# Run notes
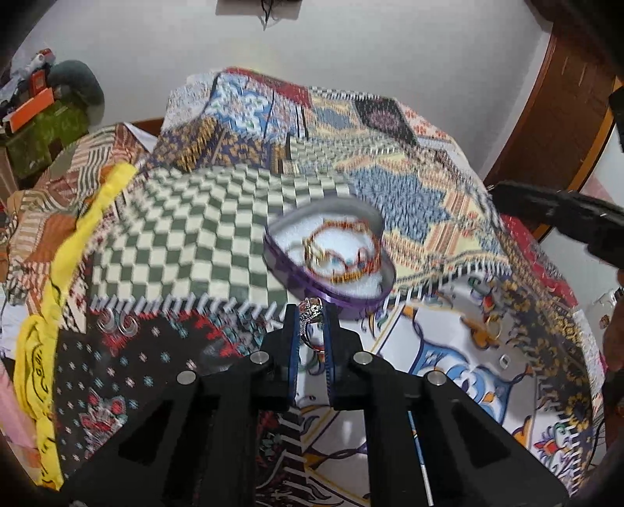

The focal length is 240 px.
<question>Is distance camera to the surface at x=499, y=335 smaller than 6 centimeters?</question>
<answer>No.</answer>
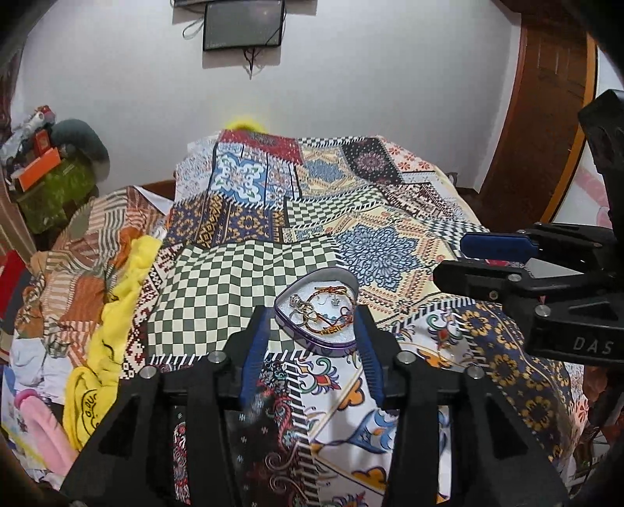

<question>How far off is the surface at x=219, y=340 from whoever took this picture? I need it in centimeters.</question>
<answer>23.5 centimeters.</answer>
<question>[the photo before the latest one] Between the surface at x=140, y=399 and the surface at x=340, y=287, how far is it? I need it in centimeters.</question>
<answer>15.9 centimeters.</answer>
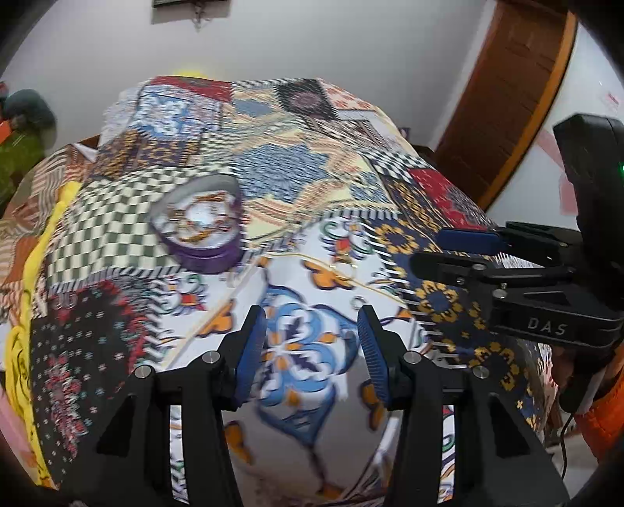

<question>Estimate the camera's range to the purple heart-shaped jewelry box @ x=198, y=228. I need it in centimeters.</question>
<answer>19.7 centimeters.</answer>
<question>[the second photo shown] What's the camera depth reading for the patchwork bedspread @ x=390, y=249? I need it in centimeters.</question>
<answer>34.5 centimeters.</answer>
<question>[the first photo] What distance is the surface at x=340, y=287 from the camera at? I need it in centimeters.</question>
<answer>15.9 centimeters.</answer>
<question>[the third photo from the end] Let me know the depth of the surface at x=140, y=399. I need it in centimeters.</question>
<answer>10.2 centimeters.</answer>
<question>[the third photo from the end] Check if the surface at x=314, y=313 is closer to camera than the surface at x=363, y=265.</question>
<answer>Yes.</answer>
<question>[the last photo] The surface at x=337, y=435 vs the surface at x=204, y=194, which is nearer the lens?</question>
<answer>The surface at x=337, y=435.</answer>
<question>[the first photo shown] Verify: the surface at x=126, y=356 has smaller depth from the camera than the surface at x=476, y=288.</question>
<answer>Yes.</answer>
